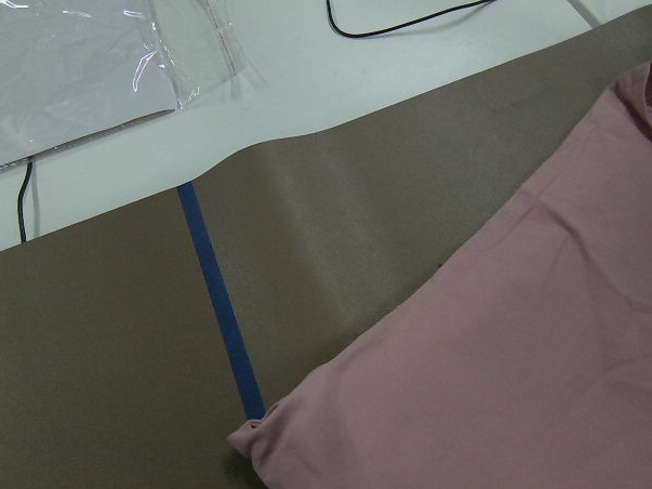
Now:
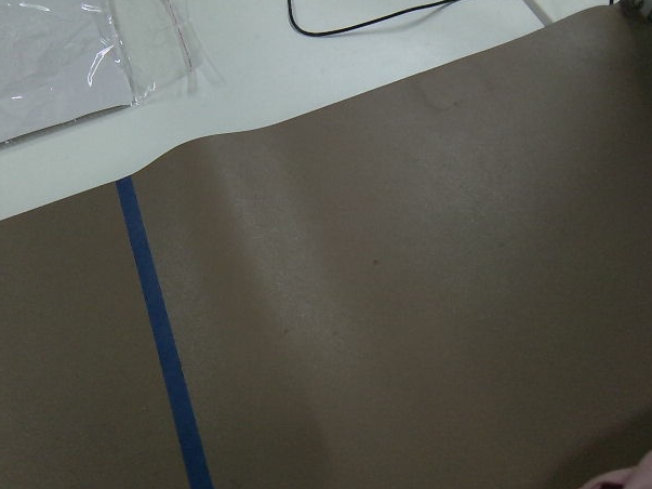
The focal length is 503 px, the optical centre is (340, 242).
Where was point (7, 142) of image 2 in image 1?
[56, 148]
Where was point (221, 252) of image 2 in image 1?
[285, 257]
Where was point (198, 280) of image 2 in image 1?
[264, 285]
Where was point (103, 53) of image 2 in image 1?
[147, 58]
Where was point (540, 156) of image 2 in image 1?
[601, 157]
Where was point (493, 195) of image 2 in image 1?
[556, 197]
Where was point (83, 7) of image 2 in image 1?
[125, 13]
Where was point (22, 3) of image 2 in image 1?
[65, 10]
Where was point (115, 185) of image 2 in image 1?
[176, 191]
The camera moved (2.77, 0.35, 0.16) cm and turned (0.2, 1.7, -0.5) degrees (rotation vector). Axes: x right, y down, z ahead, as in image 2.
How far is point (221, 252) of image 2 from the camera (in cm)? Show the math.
Same point in image 1: (285, 257)
Lens distortion: small
Corrected for the turn = (285, 257) rotated by (-0.2, -1.7, 0.5) degrees = (270, 258)
Shift in x = 270 - 221 = 49 px
Pixels from centre = 270 - 340 = -70 px
Depth = (focal length * move right - pixels from centre * move ahead) / shift = (503 * 2.77 - (-70) * 0.16) / 49 = (1393.31 - (-11.2)) / 49 = 1404.51 / 49 = 28.7 cm
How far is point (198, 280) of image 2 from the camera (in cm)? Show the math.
Same point in image 1: (264, 285)
Lens distortion: small
Corrected for the turn = (264, 285) rotated by (-0.2, -1.7, 0.5) degrees = (248, 286)
Shift in x = 248 - 198 = 50 px
Pixels from centre = 248 - 340 = -92 px
Depth = (focal length * move right - pixels from centre * move ahead) / shift = (503 * 2.77 - (-92) * 0.16) / 50 = (1393.31 - (-14.72)) / 50 = 1408.03 / 50 = 28.2 cm
